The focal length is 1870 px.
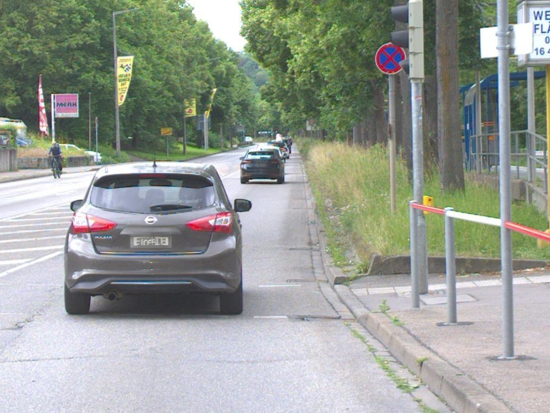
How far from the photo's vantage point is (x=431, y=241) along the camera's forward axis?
2006 centimetres

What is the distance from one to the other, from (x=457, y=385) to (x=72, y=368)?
323cm

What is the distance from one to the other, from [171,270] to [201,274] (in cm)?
27

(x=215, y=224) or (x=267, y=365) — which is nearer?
(x=267, y=365)

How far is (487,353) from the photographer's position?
45.9ft

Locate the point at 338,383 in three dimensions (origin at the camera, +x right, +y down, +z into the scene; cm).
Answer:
(45, 126, 1341)

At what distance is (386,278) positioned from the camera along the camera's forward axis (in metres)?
22.3

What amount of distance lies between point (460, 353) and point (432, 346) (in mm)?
717

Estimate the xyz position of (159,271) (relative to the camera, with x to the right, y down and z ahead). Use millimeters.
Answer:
(-1071, 595, 17304)

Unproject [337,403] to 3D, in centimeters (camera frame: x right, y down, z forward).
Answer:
(41, 129, 1241)

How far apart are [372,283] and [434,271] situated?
414cm

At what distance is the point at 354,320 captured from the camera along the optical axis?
18.5 metres

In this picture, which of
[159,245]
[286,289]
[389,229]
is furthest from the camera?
[389,229]

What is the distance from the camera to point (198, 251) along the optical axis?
57.1ft

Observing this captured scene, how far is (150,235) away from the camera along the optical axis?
17373 mm

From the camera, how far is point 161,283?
56.7ft

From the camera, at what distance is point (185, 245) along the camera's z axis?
56.9 ft

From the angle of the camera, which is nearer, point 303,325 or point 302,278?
point 303,325

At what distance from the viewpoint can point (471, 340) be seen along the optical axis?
1494 cm

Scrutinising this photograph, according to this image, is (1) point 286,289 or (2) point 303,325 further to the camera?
(1) point 286,289

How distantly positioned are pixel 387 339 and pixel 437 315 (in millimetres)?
1000

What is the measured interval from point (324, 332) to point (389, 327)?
0.68 metres

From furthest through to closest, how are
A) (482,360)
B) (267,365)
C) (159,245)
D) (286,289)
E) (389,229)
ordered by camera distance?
(389,229), (286,289), (159,245), (267,365), (482,360)
